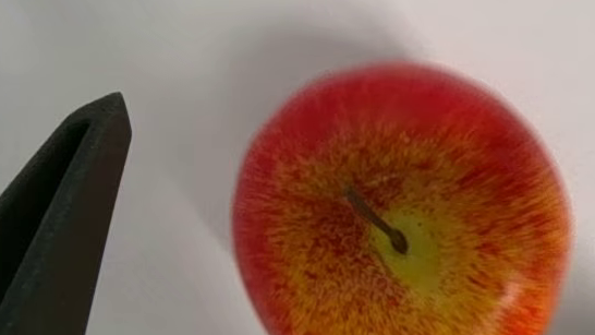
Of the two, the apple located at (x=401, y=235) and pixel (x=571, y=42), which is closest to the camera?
apple located at (x=401, y=235)
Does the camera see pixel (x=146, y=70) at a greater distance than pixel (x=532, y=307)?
yes
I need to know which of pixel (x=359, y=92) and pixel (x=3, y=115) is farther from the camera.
pixel (x=3, y=115)
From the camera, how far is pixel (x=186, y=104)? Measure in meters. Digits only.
0.238
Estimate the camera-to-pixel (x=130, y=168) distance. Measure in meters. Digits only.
0.239
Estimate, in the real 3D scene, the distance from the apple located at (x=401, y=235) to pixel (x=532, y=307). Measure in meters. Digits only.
0.032
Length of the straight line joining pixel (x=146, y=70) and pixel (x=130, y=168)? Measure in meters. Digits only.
0.034
